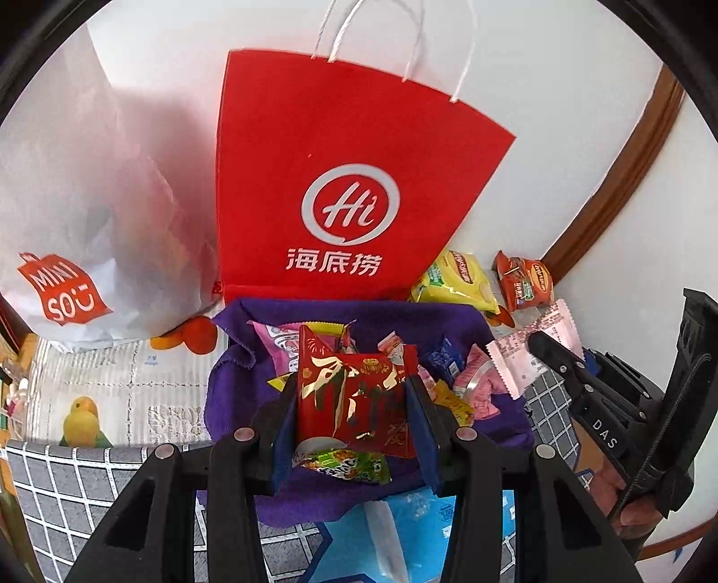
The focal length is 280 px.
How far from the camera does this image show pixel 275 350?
0.730 ft

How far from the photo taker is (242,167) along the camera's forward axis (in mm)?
166

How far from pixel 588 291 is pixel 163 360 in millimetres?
803

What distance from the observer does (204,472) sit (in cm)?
6.1

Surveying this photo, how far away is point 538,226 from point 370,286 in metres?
0.428

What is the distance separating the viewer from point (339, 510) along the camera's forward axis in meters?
0.179

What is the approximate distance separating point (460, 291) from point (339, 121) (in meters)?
0.305

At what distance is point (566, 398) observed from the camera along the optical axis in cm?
36.9

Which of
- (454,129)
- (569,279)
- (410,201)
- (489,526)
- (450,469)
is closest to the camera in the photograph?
(489,526)

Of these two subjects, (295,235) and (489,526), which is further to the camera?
(295,235)

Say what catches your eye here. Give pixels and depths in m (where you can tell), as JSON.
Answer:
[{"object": "white Miniso plastic bag", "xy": [81, 189]}, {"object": "grey checked mat", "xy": [59, 480]}, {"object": "blue packet", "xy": [404, 529], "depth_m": 0.159}, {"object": "purple cloth", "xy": [449, 316], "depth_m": 0.366}]

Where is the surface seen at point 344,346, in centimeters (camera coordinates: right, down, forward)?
(-0.9, 3.2, 25.3)

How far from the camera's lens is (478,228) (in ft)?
1.434

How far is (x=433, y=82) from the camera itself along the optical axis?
0.700 ft

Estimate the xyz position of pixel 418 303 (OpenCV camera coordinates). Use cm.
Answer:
(8.2, -1.1, 35.1)

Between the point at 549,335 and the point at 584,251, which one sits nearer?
the point at 549,335

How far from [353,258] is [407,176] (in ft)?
0.326

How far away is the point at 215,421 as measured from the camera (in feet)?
0.636
